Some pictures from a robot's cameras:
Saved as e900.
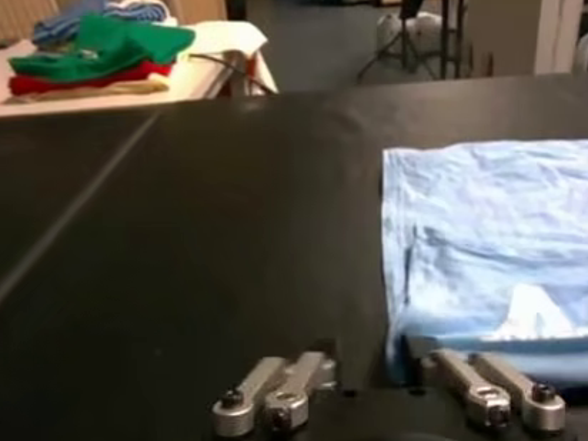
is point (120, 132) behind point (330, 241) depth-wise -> Yep
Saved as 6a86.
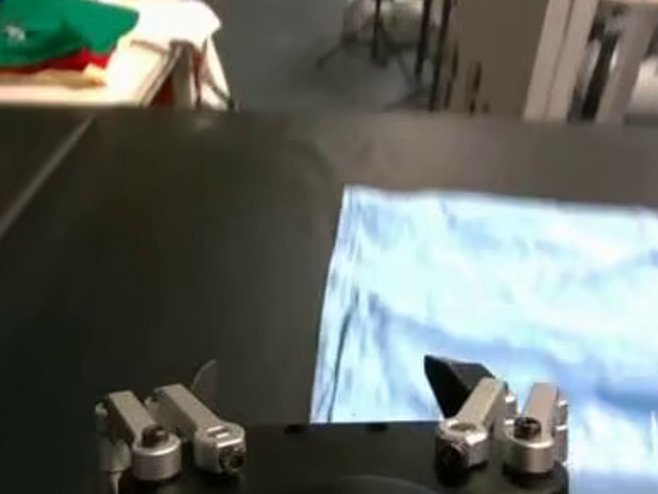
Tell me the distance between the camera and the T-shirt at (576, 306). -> 39.2 cm
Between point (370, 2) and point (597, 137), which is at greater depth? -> Point (370, 2)
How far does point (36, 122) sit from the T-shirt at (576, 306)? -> 55.4 cm
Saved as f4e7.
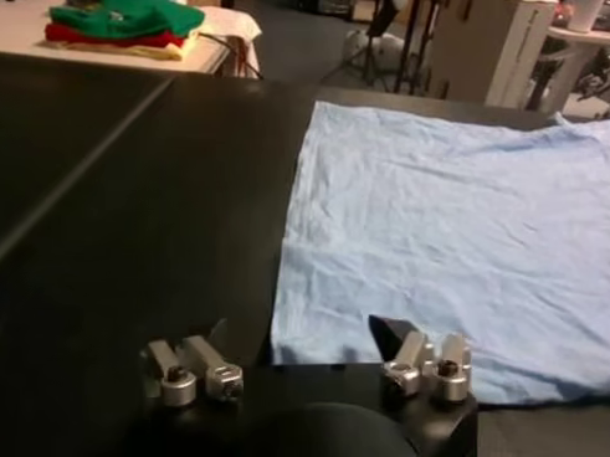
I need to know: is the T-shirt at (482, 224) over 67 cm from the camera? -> Nope
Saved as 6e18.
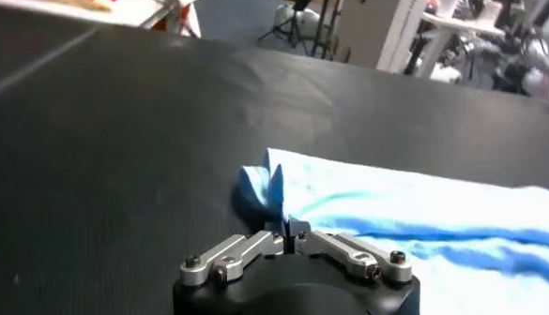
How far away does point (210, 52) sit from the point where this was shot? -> 45.7 cm
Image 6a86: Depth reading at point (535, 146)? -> 60.4 cm
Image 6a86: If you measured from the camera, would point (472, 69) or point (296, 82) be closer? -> Point (472, 69)
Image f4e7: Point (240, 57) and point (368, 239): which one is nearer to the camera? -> Point (368, 239)
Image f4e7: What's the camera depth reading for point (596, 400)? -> 24.5 cm
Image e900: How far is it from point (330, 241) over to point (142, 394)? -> 16.3 cm
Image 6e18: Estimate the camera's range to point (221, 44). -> 48.4 cm
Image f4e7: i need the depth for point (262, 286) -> 28.5 cm
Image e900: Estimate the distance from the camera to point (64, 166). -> 53.5 cm
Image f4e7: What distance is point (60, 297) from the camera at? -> 25.4 cm
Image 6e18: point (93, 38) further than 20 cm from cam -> Yep
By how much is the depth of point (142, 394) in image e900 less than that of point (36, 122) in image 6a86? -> 32.8 cm
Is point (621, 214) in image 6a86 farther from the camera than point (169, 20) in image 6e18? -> Nope
